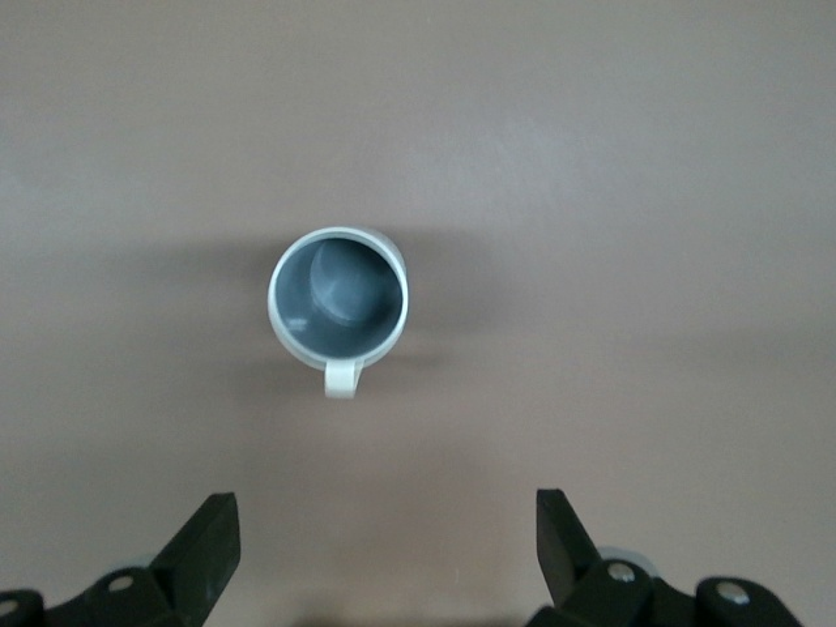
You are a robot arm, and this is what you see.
### Where in the image do you see the cup, and how far from the camera (in cm)?
(338, 294), 39.0 centimetres

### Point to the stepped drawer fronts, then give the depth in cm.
I don't see any stepped drawer fronts in this image.

